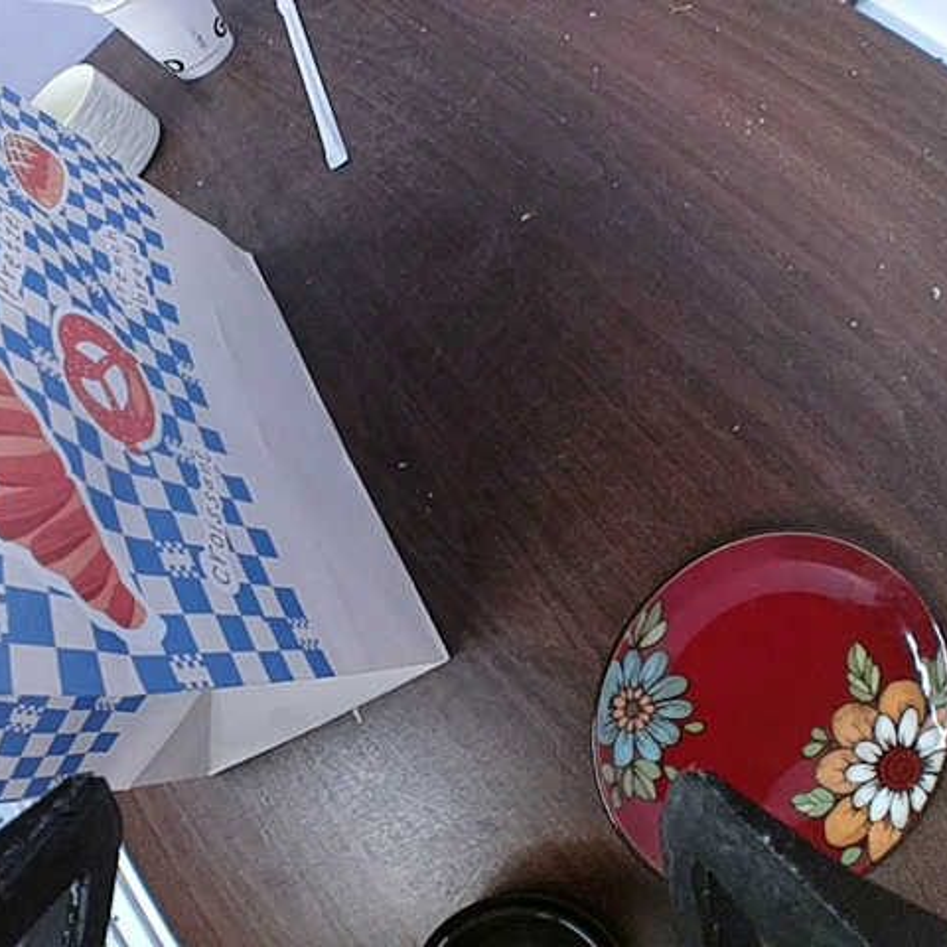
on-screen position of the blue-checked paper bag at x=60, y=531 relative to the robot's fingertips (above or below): above
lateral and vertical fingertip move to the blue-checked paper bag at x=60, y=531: 7 cm left, 2 cm up
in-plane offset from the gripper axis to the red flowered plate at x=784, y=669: 17 cm right, 8 cm down
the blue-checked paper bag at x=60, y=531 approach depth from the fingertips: 6 cm
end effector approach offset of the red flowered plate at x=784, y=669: 12 cm
